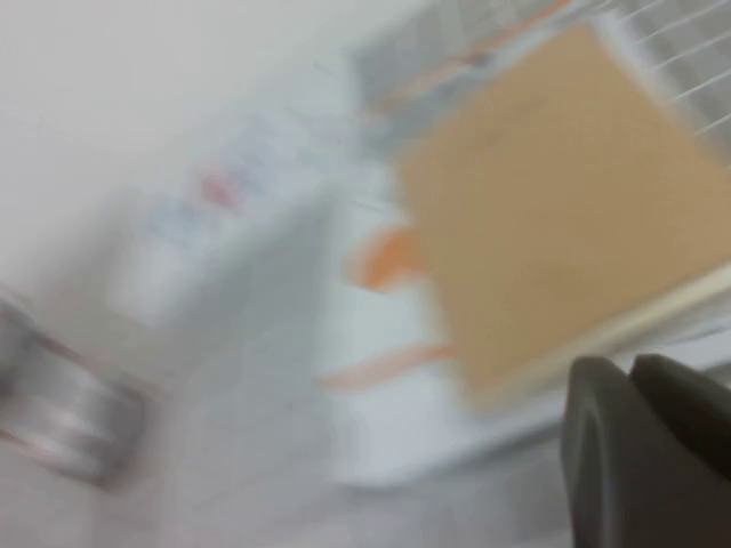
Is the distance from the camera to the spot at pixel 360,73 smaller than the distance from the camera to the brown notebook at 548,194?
No
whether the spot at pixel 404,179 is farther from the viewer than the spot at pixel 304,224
No
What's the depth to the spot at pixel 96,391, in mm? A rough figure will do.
Roughly 509 millimetres
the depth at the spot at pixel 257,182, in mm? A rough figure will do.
Roughly 611 millimetres
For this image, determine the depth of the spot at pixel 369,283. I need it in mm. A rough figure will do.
Roughly 370 millimetres
